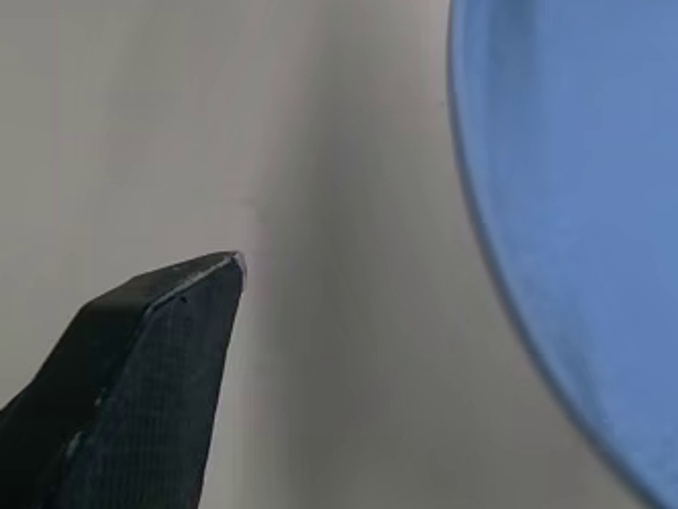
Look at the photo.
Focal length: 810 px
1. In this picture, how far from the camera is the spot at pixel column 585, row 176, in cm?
about 14.6 cm
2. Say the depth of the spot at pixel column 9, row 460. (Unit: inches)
about 2.6 in
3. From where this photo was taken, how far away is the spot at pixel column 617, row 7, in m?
about 0.163 m
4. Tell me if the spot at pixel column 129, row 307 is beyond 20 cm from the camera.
no
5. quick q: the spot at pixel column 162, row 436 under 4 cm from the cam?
no
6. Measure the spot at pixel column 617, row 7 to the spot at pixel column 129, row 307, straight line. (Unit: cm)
about 12.8 cm
